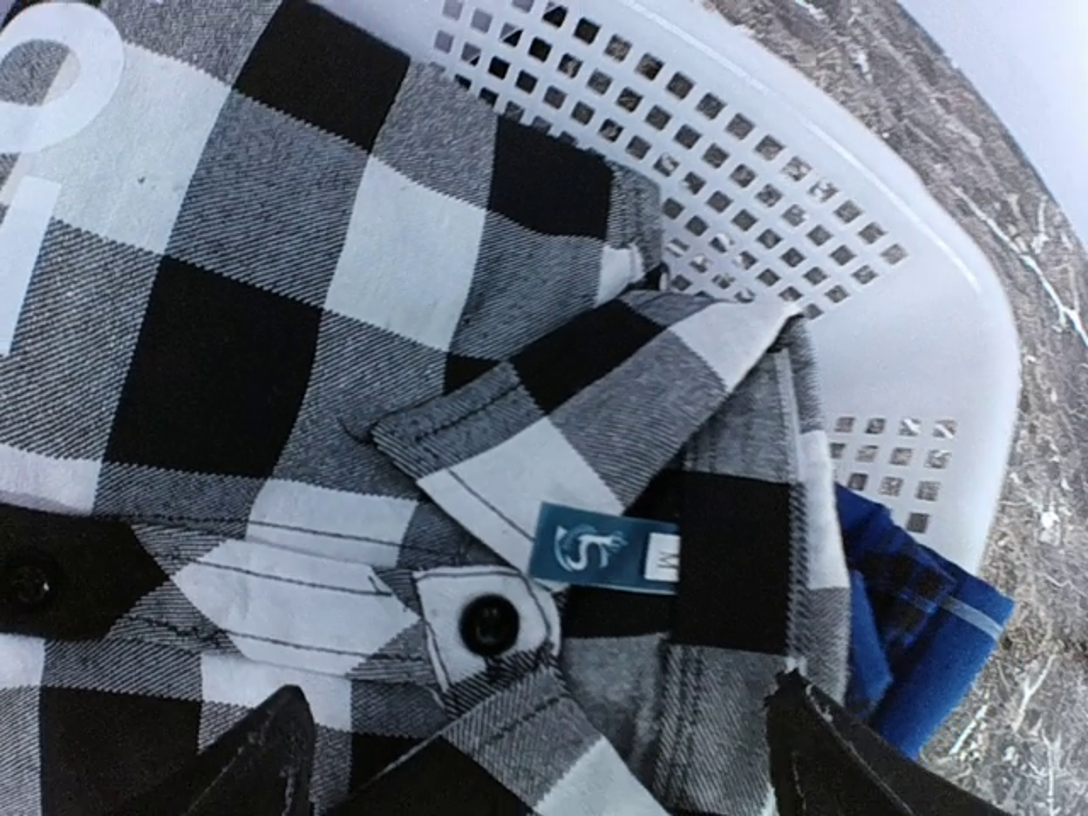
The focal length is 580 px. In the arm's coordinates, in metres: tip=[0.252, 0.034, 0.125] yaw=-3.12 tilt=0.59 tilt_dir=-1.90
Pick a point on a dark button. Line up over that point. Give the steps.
Dark button: pixel (488, 619)
Going straight down, the gripper lands at: (528, 695)
Error right in the image: about -0.007 m
Error up in the image: about 0.015 m
Image right, in the arm's axes = (cos(yaw), sin(yaw)) = (cos(-3.12), sin(-3.12)) = (-1.000, -0.022)
Image up, in the arm's axes = (-sin(yaw), cos(yaw)) = (0.022, -1.000)
Move = error right * image right + error up * image up = -0.007 * (-1.000, -0.022) + 0.015 * (0.022, -1.000) = (0.007, -0.015) m
New position = tip + move = (0.252, 0.034) + (0.007, -0.015) = (0.259, 0.019) m
Distance to move = sqrt(0.007^2 + (-0.015)^2) = 0.017 m
Lined up before moving (within 0.02 m)? 0.017 < 0.02, so yes
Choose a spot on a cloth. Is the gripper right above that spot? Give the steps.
Cloth: pixel (323, 330)
Going straight down, the gripper lands at: (528, 695)
Error right in the image: about -0.039 m
Error up in the image: about 0.074 m
Image right, in the arm's axes = (cos(yaw), sin(yaw)) = (cos(-3.12), sin(-3.12)) = (-1.000, -0.022)
Image up, in the arm's axes = (-sin(yaw), cos(yaw)) = (0.022, -1.000)
Move = error right * image right + error up * image up = -0.039 * (-1.000, -0.022) + 0.074 * (0.022, -1.000) = (0.041, -0.073) m
New position = tip + move = (0.252, 0.034) + (0.041, -0.073) = (0.293, -0.039) m
Distance to move = sqrt(0.041^2 + (-0.073)^2) = 0.084 m
Lined up (within 0.02 m)? 0.084 >= 0.02, so no
